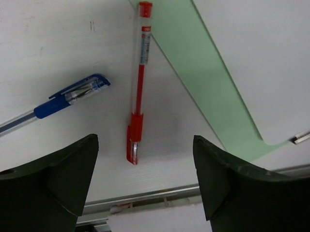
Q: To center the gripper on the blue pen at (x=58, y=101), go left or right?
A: left
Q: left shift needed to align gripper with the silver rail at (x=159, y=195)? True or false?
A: False.
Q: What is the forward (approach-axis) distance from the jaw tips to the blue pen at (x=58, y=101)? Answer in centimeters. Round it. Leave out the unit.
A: 2
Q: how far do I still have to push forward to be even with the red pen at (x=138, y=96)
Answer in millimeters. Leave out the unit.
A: 30
